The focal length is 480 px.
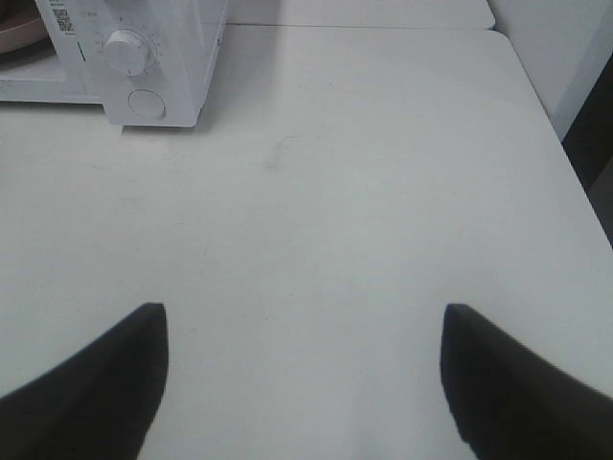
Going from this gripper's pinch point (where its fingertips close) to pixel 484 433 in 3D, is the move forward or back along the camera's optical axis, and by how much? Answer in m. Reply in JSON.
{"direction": "back", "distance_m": 0.021}

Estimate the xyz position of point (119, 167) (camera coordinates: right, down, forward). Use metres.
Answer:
(-0.193, -0.046, 0.495)

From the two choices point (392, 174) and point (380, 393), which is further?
point (392, 174)

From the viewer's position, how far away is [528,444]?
0.270 ft

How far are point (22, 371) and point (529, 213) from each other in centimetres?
44.8

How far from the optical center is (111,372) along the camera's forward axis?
0.280 ft

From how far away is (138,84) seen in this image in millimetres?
473

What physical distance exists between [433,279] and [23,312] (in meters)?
0.334

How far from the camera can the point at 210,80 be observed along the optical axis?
0.563 m

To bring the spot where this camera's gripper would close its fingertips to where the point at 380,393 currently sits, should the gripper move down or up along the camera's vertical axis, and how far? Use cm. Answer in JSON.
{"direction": "down", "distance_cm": 9.8}

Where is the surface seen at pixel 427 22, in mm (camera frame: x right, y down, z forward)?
(174, -272, 693)

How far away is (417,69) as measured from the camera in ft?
2.040

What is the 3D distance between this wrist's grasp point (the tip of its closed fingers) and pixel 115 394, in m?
0.048

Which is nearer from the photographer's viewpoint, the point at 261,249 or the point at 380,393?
the point at 380,393

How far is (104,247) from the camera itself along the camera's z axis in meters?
0.427

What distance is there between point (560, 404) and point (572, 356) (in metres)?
0.339

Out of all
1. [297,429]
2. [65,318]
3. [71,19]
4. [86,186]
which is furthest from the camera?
[86,186]

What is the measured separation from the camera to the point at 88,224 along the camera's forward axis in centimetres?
44.4

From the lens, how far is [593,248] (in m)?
0.434

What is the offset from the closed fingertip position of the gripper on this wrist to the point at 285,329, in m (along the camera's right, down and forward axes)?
(-0.017, 0.061, 0.255)

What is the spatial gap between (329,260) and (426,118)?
0.235 metres

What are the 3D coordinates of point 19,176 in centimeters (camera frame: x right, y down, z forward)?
(-28.7, -3.5, 48.3)

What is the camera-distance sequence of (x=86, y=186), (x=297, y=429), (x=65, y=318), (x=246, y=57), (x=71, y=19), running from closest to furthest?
(x=297, y=429) < (x=65, y=318) < (x=71, y=19) < (x=86, y=186) < (x=246, y=57)

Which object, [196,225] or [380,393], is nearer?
[380,393]

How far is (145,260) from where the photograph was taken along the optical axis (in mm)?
418

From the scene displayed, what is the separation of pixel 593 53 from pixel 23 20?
636 mm

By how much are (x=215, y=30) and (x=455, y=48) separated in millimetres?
323
